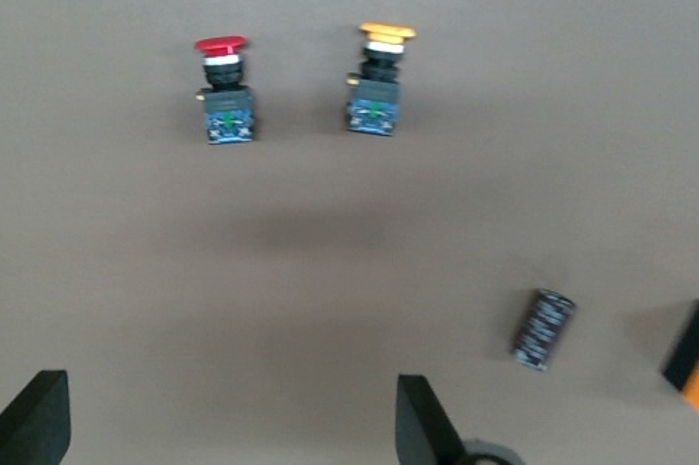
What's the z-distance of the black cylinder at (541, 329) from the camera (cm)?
Approx. 45.4 centimetres.
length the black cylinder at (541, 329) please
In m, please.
Approx. 0.064 metres.
